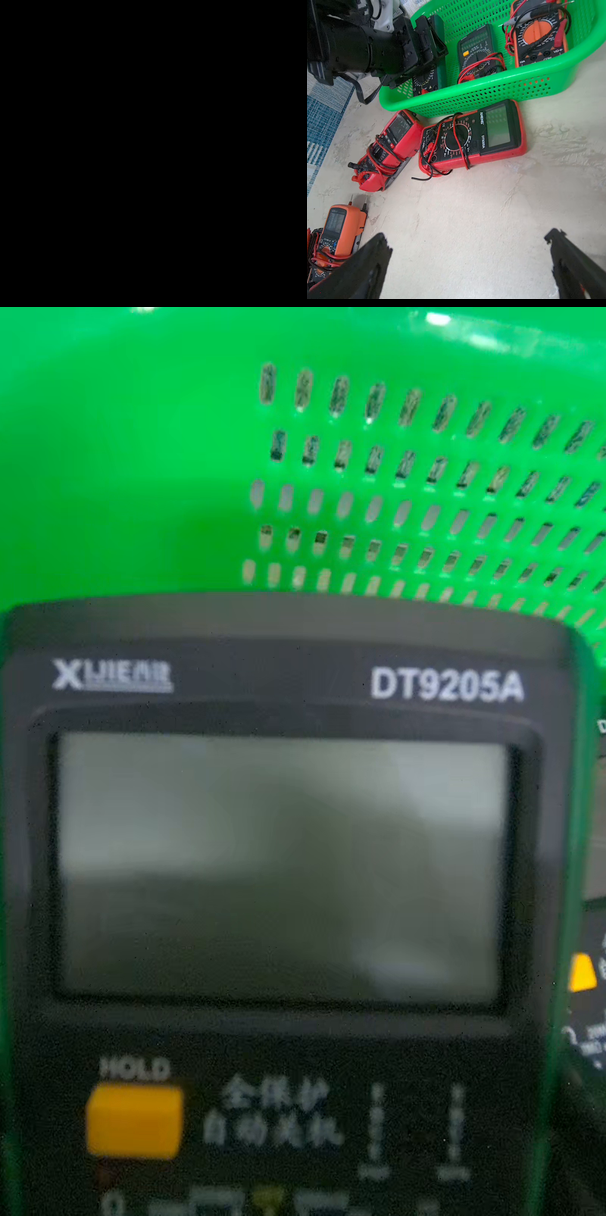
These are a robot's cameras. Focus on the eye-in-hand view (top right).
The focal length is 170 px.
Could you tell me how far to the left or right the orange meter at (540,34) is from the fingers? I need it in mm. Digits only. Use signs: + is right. 112
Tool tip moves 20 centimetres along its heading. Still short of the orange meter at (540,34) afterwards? Yep.
